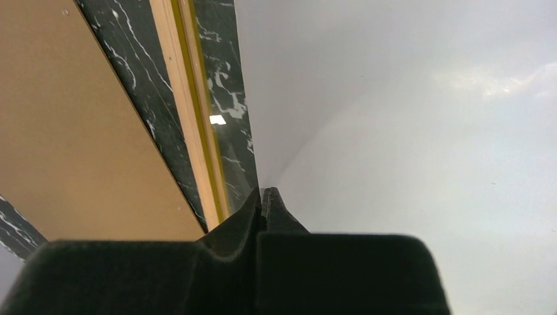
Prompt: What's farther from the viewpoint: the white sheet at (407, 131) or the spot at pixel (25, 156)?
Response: spot at pixel (25, 156)

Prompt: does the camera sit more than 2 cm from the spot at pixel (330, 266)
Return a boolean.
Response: True

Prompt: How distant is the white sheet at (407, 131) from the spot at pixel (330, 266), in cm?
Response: 18.8

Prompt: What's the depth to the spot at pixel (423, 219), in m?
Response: 0.235

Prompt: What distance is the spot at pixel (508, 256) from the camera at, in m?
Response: 0.238

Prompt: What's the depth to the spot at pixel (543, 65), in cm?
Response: 15.9

